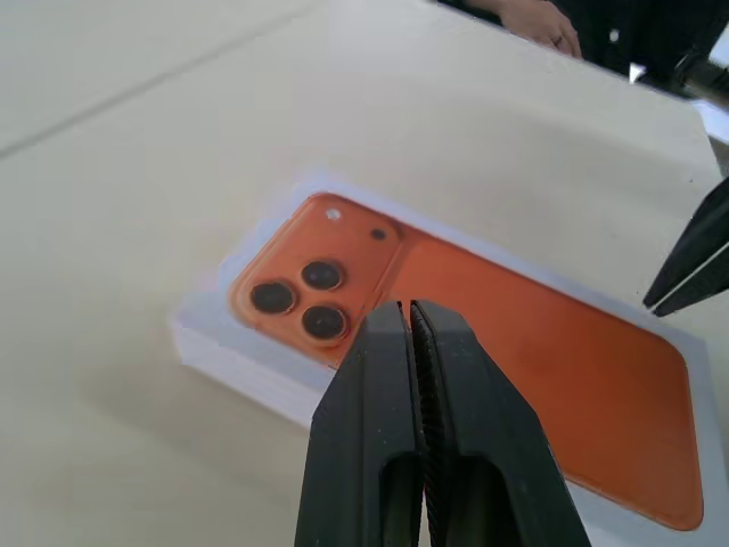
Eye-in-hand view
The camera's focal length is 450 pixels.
From where the picture was taken, the surface at 622,27 is about 32.3in away.
The surface at 636,504 and the surface at 66,131 sit about 10.9in from each other.
The image puts the surface at 66,131 at a depth of 8.7in.
The image puts the surface at 678,274 at a depth of 5.6in.
The surface at 267,25 is more remote from the camera than the surface at 636,504 by 9.4in.
The range from the camera to the surface at 441,380 is 2.7in.
